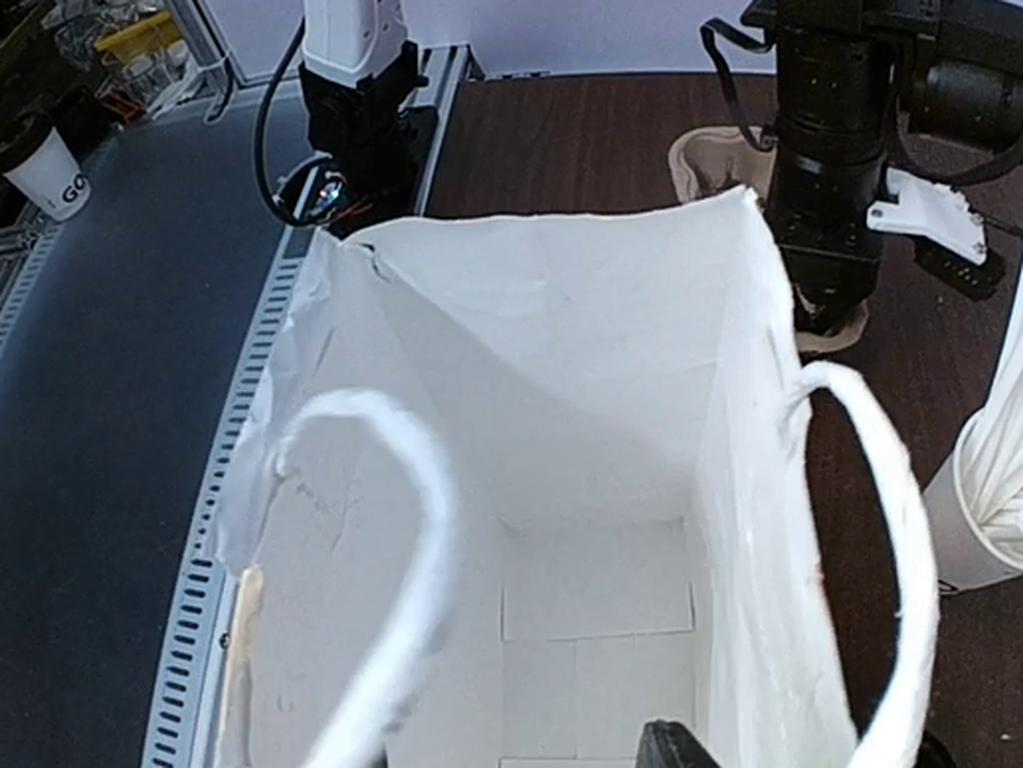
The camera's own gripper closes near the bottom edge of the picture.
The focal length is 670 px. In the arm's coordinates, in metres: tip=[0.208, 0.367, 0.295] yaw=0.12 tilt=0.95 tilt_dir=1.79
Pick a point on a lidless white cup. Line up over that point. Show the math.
Lidless white cup: pixel (972, 563)
Spot straight below the gripper: (581, 754)
Offset right in the image ≈ 0.204 m
Offset up in the image ≈ 0.065 m
Image right, in the arm's axes = (cos(yaw), sin(yaw)) = (cos(0.12), sin(0.12)) = (0.993, 0.120)
Image up, in the arm's axes = (-sin(yaw), cos(yaw)) = (-0.120, 0.993)
Move = offset right · image right + offset up · image up = 0.204 · (0.993, 0.120) + 0.065 · (-0.120, 0.993) = (0.195, 0.089) m
New position = tip + move = (0.208, 0.367) + (0.195, 0.089) = (0.403, 0.456) m
Length of the move = √(0.195² + 0.089²) = 0.214 m
Lined up before the move (within 0.02 m)? 0.214 ≥ 0.02, so no
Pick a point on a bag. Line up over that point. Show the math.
Bag: pixel (527, 317)
Spot straight below the gripper: (581, 754)
Offset right in the image ≈ -0.001 m
Offset up in the image ≈ 0.125 m
Image right, in the arm's axes = (cos(yaw), sin(yaw)) = (cos(0.12), sin(0.12)) = (0.993, 0.120)
Image up, in the arm's axes = (-sin(yaw), cos(yaw)) = (-0.120, 0.993)
Move = offset right · image right + offset up · image up = -0.001 · (0.993, 0.120) + 0.125 · (-0.120, 0.993) = (-0.016, 0.124) m
New position = tip + move = (0.208, 0.367) + (-0.016, 0.124) = (0.192, 0.491) m
Length of the move = √((-0.016)² + 0.124²) = 0.125 m
Lined up before the move (within 0.02 m)? 0.125 ≥ 0.02, so no
